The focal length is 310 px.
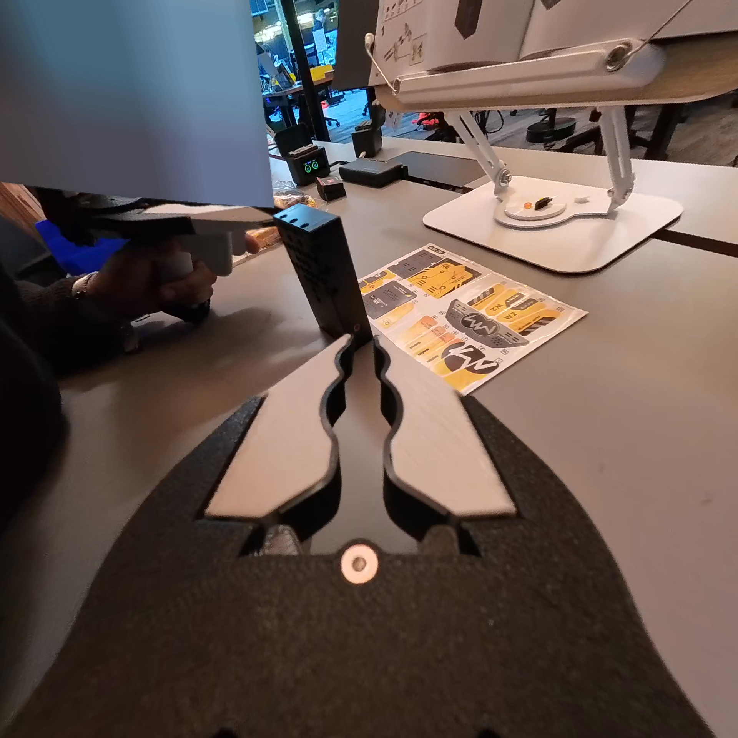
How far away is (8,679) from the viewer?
0.152 m

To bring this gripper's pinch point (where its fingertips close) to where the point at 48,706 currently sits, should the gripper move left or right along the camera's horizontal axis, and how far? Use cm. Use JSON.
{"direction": "left", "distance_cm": 4.1}

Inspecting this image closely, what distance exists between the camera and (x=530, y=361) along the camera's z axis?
8.56 inches

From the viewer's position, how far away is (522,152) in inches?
19.86

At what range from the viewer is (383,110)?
64.8 centimetres

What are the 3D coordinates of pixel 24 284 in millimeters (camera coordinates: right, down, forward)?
(-363, -89, 326)

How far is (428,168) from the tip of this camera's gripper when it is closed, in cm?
53.7

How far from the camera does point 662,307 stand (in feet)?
0.739

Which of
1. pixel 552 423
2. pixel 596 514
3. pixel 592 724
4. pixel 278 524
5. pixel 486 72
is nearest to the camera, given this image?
pixel 592 724

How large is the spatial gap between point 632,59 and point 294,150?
62.5cm

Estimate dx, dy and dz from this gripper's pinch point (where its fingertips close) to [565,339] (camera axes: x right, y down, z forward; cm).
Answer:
(14.3, -0.7, 7.2)

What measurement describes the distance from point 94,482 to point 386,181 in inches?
21.94

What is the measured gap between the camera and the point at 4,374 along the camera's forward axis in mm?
234

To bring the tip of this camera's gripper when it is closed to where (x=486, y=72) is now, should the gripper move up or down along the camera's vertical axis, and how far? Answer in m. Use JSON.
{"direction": "up", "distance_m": 0.195}

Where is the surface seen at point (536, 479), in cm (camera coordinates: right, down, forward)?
(3.8, 2.5, 7.1)

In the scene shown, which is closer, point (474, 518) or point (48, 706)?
point (48, 706)

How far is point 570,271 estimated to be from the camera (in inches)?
10.57

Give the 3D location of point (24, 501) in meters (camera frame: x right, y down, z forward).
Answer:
(-0.252, 0.097, 0.227)

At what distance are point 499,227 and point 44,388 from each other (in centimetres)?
46.8

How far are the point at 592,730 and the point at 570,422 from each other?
0.562 feet

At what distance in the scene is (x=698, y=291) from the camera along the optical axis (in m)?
0.228

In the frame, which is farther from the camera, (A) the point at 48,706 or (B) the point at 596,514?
(B) the point at 596,514

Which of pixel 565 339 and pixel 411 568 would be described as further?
pixel 565 339

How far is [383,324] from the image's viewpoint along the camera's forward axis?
0.916 feet

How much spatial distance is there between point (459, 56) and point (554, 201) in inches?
7.15

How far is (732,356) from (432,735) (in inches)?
10.47

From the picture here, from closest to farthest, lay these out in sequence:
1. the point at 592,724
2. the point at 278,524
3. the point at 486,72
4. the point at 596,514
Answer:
the point at 592,724 < the point at 278,524 < the point at 596,514 < the point at 486,72
